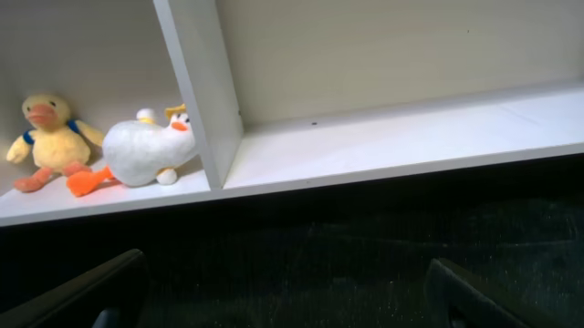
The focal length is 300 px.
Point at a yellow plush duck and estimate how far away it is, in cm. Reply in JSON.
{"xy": [56, 141], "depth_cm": 39.9}
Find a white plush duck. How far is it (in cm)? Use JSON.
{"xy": [149, 148], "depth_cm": 32.8}
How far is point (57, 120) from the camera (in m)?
0.398
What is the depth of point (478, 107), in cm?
42.7
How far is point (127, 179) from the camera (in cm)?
34.1
